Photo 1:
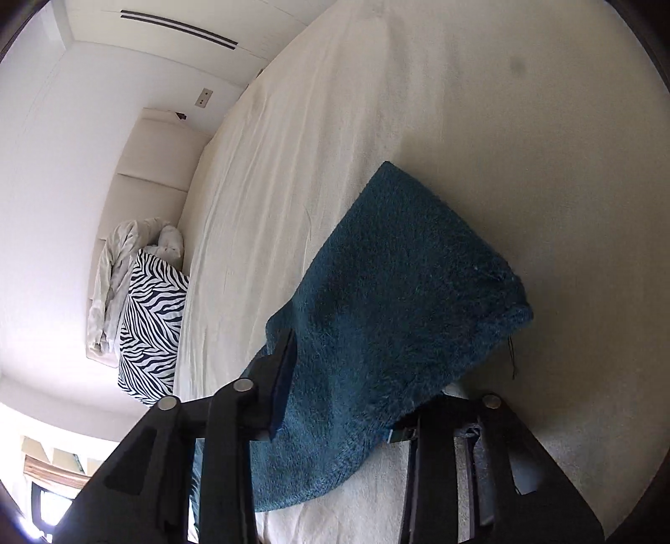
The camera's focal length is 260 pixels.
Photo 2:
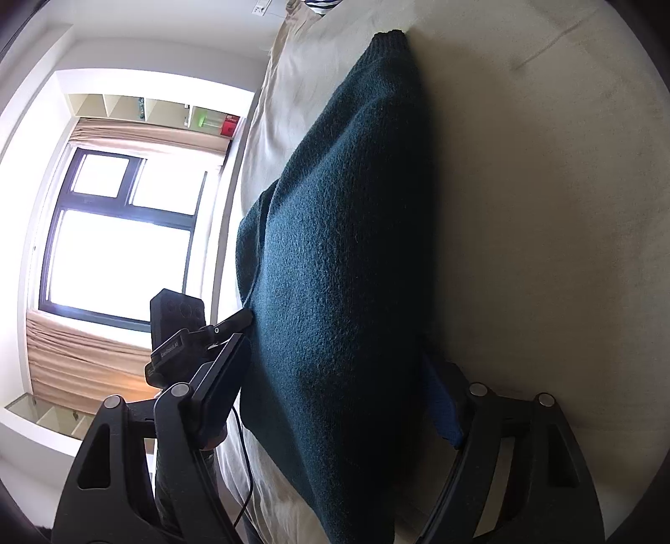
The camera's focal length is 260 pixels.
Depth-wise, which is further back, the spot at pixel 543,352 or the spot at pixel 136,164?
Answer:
the spot at pixel 136,164
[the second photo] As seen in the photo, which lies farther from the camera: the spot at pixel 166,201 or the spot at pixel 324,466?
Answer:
the spot at pixel 166,201
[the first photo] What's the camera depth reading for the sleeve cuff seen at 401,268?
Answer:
0.104 m
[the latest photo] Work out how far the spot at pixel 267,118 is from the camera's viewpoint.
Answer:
0.470 m
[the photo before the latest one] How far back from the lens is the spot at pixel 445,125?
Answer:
0.117 m
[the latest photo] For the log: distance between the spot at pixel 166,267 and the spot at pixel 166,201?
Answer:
0.612 m
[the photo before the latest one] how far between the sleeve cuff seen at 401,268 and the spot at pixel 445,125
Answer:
0.087 m
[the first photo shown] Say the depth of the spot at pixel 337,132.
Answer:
0.188 m
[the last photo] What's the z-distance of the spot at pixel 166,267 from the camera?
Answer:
2.049 m
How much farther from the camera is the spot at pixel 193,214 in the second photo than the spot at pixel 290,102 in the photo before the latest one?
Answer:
1.884 m
